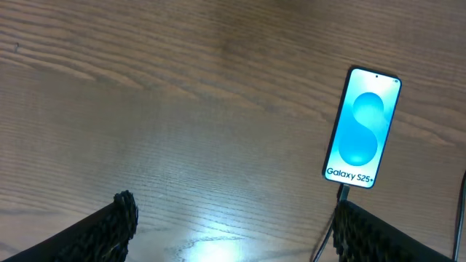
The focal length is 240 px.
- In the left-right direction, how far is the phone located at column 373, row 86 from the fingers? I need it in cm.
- Right: 18.6cm
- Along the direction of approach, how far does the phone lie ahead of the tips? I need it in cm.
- 24.0cm
